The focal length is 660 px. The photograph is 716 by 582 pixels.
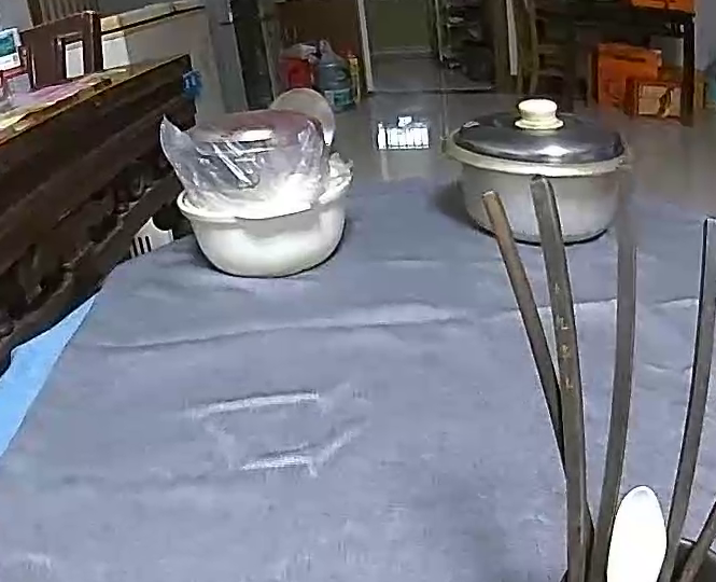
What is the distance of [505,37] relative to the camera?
4570 mm

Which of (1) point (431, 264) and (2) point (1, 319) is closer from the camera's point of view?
(2) point (1, 319)

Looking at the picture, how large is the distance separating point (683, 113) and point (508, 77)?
1303 millimetres

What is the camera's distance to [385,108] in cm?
429.6

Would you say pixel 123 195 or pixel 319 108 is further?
pixel 319 108

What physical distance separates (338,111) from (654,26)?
219.9 cm

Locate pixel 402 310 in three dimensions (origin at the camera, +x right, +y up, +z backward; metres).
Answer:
(0.040, -0.018, -0.600)

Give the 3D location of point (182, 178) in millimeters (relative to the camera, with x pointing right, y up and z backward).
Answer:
(-176, 120, -660)

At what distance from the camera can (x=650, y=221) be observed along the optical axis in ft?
2.535

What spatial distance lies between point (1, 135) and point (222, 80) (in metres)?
2.419

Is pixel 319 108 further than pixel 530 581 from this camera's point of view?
Yes

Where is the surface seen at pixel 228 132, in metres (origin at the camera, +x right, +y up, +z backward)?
(-0.123, 0.160, -0.634)

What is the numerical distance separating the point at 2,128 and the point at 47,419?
0.355 metres

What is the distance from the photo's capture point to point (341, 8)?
455.3 centimetres

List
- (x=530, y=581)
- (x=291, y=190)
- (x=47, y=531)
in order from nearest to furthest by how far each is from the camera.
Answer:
(x=530, y=581) < (x=47, y=531) < (x=291, y=190)

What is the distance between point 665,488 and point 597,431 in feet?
0.226

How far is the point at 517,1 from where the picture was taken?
173.23 inches

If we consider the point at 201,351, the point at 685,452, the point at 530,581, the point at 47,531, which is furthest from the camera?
the point at 201,351

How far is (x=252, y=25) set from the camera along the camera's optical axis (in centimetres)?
327.8

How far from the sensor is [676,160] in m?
3.145

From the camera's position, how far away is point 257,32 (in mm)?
3371

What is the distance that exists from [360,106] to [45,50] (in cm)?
310.9

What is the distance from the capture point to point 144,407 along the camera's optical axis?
496mm
